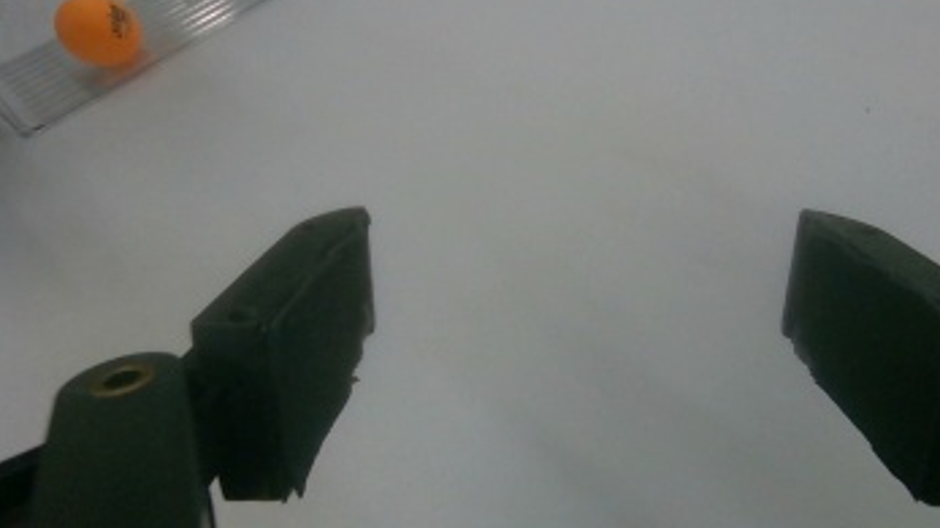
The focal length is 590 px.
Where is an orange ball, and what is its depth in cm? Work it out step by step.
Position in the image: (96, 20)
Edges: (73, 54), (123, 5)
Span in pixels = sqrt((123 - 73)**2 + (54 - 5)**2) = 70 px
Physical span ~ 3.9 cm
Distance from the camera = focal length * physical span / span in pixels = 590 * 3.9 / 70 = 32.9 cm
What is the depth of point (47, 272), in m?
0.251
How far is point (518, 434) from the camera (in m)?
0.185
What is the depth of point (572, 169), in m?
0.257
